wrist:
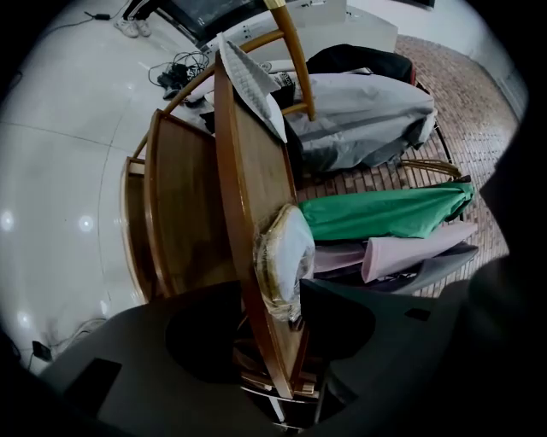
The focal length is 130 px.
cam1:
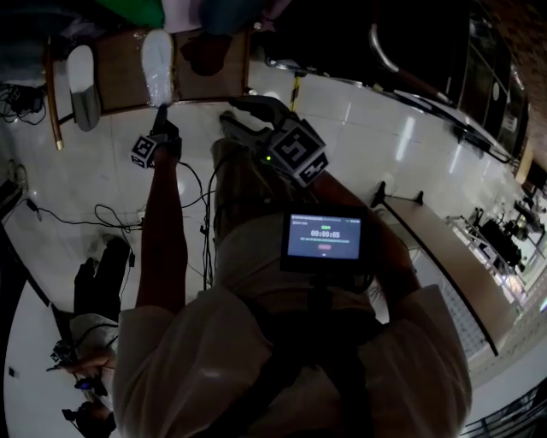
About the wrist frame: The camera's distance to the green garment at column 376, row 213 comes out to 29.3 cm.
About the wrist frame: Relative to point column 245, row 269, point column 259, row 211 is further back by 5.2 cm.
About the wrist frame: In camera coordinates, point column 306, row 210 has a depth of 36.5 cm.
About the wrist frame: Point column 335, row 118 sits 38.0 cm from the camera.
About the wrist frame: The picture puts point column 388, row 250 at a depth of 23.5 cm.
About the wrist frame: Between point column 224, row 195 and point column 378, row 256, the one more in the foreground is point column 224, row 195.
